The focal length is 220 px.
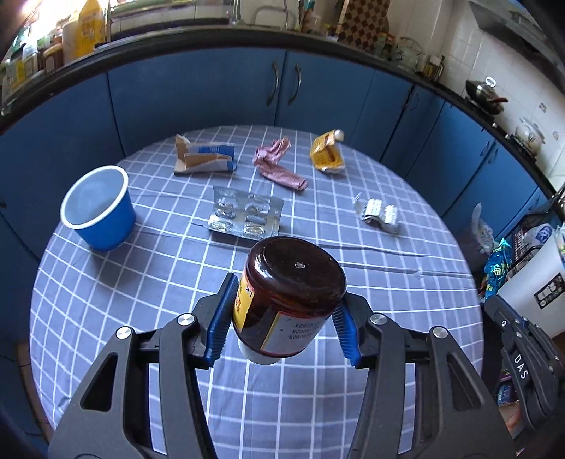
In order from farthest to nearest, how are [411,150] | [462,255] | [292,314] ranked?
[411,150] > [462,255] > [292,314]

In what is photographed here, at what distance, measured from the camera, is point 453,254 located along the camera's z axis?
251 mm

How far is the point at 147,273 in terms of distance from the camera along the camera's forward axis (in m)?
0.173

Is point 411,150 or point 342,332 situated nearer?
point 342,332

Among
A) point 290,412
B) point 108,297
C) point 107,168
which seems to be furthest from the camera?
point 107,168

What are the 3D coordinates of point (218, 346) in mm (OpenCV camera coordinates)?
(-25, 47, 75)

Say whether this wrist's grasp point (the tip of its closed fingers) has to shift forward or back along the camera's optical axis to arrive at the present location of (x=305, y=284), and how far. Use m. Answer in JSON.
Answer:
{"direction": "back", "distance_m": 0.050}

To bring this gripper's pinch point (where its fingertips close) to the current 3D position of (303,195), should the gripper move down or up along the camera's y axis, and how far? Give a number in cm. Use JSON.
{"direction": "up", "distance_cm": 7.6}

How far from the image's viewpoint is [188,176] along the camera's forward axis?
0.259 metres

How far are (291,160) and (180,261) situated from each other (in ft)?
0.696

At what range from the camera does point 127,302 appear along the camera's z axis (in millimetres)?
152

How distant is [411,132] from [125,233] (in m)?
1.409

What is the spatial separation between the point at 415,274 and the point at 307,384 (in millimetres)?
175

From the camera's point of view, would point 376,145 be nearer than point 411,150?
Yes

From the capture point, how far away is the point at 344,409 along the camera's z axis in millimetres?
127

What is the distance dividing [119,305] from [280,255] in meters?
0.167

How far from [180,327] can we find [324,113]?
67.3 centimetres

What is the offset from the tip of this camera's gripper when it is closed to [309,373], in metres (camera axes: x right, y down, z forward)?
(0.022, 0.082, 0.015)

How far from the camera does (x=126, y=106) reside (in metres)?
0.274

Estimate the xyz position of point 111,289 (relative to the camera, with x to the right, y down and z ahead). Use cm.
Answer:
(-16.1, 5.9, 15.4)

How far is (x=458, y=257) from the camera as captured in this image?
250mm

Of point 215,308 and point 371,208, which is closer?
point 215,308

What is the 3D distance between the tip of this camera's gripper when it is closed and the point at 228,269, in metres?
0.079

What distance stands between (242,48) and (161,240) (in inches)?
15.43

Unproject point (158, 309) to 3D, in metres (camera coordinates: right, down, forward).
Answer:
(-0.106, 0.070, 0.156)

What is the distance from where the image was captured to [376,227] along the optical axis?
0.843ft

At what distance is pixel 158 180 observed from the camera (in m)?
0.248
